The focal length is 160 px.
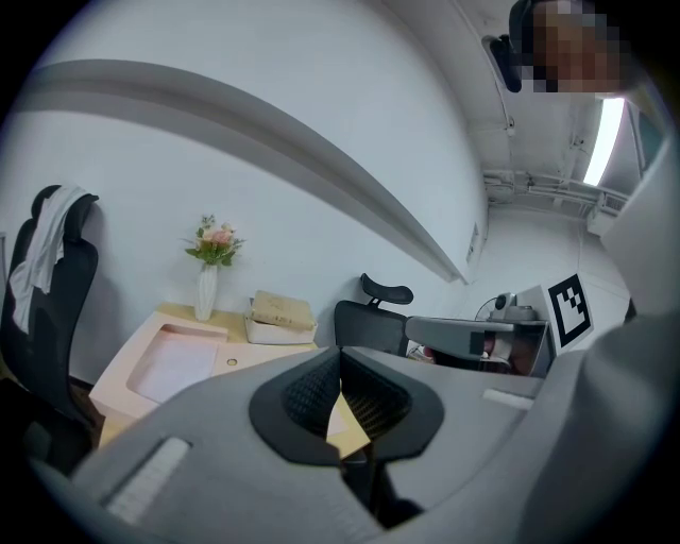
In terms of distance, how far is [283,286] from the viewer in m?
0.720

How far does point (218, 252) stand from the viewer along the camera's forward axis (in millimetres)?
419

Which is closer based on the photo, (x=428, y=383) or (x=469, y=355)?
(x=428, y=383)

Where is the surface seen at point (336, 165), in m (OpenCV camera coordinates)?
(-0.024, -0.468, 0.639)

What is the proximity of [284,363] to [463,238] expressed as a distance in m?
2.177

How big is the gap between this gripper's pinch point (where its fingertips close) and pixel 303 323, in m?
0.483

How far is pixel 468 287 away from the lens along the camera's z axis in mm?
2449

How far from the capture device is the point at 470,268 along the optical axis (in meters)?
2.153

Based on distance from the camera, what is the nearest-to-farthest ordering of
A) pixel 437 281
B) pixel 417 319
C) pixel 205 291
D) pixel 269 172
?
pixel 417 319 < pixel 205 291 < pixel 269 172 < pixel 437 281

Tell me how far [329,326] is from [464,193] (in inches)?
74.59

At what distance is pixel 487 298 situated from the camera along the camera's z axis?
7.080 feet

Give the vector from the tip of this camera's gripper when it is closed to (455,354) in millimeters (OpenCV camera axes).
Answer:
(90, 19, 2)

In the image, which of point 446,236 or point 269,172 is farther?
point 446,236

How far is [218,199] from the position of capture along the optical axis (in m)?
0.474

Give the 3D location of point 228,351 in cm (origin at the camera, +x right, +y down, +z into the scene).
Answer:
(-34.9, 25.2, 40.6)

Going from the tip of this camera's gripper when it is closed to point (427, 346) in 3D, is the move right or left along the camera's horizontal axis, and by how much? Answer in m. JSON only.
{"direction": "right", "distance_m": 0.074}

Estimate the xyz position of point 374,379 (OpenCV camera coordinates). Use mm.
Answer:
(17, 57, 73)

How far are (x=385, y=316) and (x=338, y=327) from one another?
13.23 inches

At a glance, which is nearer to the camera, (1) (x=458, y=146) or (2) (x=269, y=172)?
(2) (x=269, y=172)

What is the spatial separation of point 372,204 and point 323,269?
1.553ft

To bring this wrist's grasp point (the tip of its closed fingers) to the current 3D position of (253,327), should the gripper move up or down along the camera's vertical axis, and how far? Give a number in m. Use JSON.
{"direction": "down", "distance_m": 0.141}

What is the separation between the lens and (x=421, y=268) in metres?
1.439

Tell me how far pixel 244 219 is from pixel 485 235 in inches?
142.20

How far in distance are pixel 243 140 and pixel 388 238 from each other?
37.34 inches

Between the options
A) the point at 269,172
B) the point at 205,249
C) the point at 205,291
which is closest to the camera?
the point at 205,249

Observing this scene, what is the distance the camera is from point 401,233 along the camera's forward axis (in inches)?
43.90

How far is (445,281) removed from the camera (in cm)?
197.2
